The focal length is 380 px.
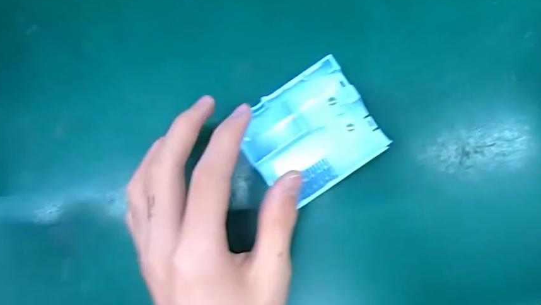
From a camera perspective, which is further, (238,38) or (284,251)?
(238,38)

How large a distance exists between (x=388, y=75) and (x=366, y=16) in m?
0.045

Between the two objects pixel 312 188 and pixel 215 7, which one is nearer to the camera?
pixel 312 188

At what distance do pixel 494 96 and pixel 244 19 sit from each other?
0.187m

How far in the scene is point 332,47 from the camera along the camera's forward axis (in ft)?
0.879

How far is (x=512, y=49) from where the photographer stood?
24.0 centimetres

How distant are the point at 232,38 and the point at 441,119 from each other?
0.539 feet

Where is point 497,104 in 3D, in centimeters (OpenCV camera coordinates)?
(16.3, -3.4, 25.3)

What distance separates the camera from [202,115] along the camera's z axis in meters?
0.229

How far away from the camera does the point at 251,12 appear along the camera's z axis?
0.882 feet

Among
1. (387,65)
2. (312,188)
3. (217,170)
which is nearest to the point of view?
(217,170)

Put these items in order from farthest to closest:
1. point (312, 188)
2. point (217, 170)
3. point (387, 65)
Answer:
point (387, 65) → point (312, 188) → point (217, 170)

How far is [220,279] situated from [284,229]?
0.042 metres

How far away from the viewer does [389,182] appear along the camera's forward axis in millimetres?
285

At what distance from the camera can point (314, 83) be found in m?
0.244

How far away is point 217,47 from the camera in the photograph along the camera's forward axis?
0.273 m

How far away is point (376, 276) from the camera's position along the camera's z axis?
0.936 ft

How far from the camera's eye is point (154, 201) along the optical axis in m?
0.208

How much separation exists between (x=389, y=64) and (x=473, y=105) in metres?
0.068

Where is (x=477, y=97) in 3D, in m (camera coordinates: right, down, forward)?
(0.150, -0.040, 0.257)

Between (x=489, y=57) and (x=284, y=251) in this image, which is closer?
(x=284, y=251)

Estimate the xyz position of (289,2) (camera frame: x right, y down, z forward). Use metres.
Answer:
(0.014, -0.108, 0.266)

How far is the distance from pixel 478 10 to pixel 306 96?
0.445 ft
